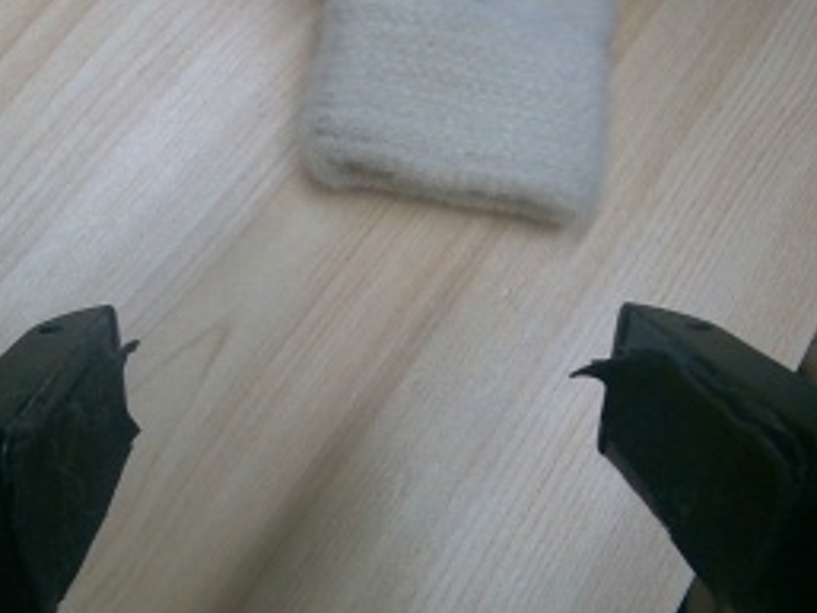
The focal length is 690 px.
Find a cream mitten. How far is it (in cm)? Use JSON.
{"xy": [453, 112], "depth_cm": 16.8}
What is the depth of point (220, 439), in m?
0.157
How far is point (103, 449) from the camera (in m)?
0.092
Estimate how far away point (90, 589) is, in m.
0.145
